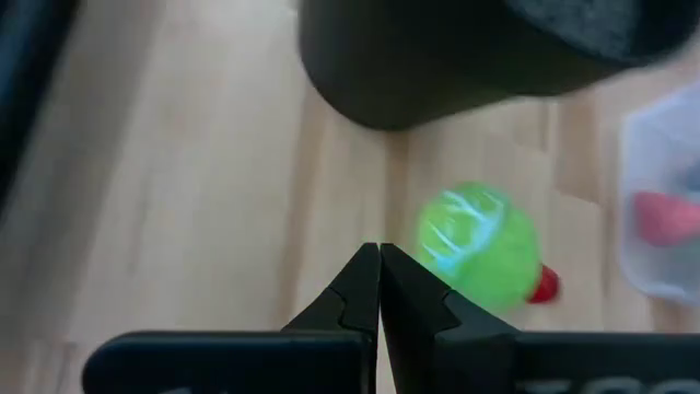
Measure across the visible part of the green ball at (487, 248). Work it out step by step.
Physical span ≈ 6.2 cm
Opposite edges: (428, 203), (537, 286)
Apparent span = √((537 − 428)² + (286 − 203)²) = 137 px
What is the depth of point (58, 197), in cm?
11.1
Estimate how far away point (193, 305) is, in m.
0.118
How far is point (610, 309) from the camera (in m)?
0.194
